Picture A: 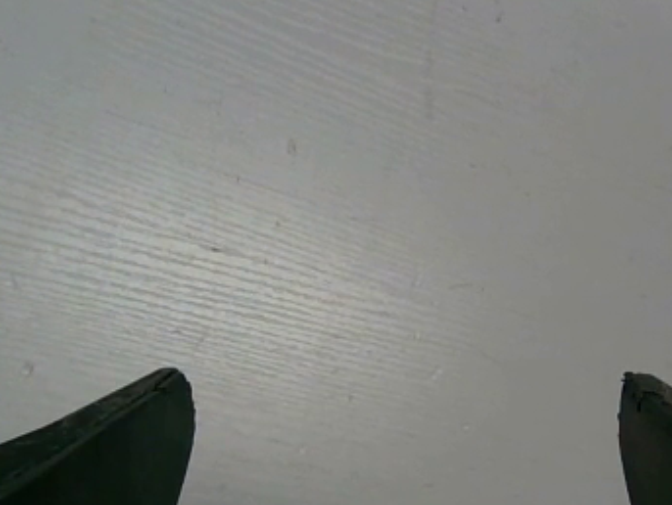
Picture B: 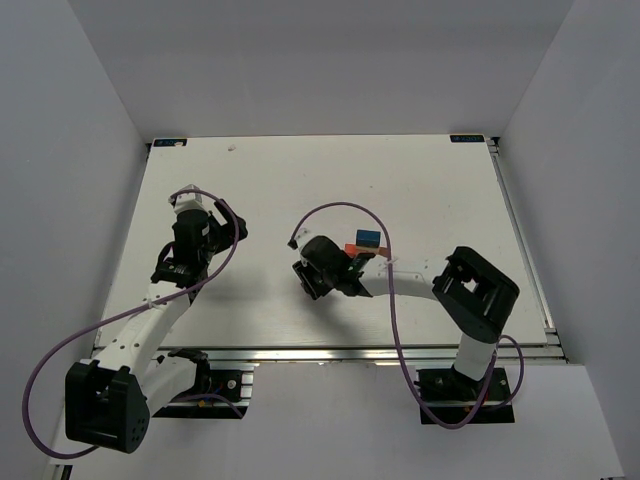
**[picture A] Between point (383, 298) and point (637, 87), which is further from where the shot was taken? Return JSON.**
{"estimate": "point (637, 87)"}

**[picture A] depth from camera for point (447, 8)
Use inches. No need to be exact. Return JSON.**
{"estimate_in": 14}

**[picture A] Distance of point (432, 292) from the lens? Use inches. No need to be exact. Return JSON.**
{"estimate_in": 12}

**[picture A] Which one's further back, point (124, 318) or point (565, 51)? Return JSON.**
{"estimate": "point (565, 51)"}

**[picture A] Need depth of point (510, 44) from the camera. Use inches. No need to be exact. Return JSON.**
{"estimate_in": 14}

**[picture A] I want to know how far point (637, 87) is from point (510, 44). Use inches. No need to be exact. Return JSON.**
{"estimate_in": 3}

